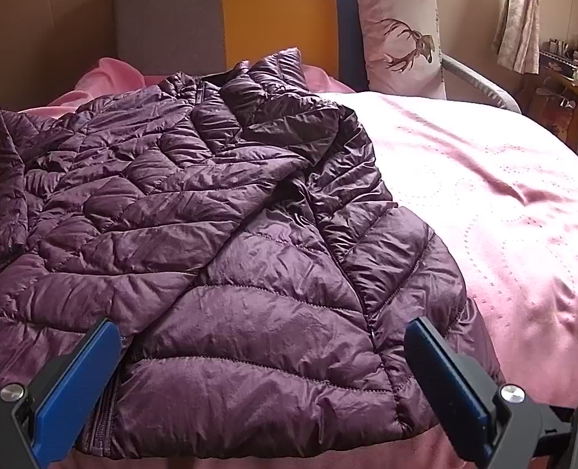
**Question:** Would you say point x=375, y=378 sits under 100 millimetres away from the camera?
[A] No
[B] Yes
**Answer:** A

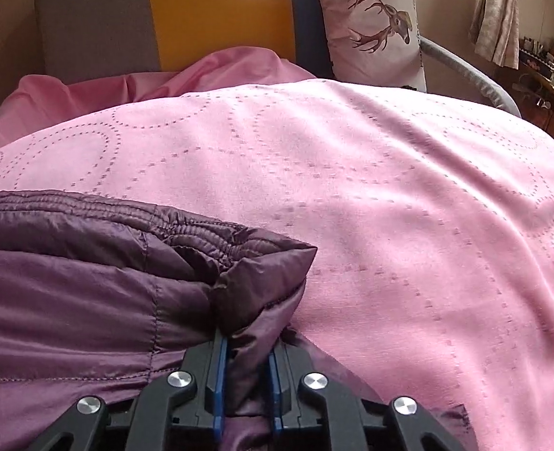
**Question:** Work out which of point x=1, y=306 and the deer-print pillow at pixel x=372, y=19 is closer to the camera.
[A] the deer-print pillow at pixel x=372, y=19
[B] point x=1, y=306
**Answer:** B

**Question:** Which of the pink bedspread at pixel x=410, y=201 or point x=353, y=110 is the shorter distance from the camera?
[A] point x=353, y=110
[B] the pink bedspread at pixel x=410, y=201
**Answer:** B

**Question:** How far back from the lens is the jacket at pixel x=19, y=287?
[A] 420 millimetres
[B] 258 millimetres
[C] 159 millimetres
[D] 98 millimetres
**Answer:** D

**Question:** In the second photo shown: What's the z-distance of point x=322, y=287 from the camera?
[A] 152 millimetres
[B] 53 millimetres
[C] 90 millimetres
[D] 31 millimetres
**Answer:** A

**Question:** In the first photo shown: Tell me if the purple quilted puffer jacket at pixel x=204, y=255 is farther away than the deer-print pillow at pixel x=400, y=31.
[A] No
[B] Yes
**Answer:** A

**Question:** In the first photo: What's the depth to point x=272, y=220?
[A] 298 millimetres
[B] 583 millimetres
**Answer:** A

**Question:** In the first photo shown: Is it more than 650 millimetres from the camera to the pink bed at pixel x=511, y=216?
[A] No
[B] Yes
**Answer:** A

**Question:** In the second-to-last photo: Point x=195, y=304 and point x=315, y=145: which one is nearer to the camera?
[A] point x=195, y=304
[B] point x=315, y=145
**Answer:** A

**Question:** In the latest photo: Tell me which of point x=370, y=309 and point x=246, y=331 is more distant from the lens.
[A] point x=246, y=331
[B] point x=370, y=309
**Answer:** B

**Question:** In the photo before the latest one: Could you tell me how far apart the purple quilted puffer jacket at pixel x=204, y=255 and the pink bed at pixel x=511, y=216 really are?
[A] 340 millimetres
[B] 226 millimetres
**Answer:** A

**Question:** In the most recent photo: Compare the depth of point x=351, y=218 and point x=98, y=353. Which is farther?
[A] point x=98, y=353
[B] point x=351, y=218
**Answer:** B

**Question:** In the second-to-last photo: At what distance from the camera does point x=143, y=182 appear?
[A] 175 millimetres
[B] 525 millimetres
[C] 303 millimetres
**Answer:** C

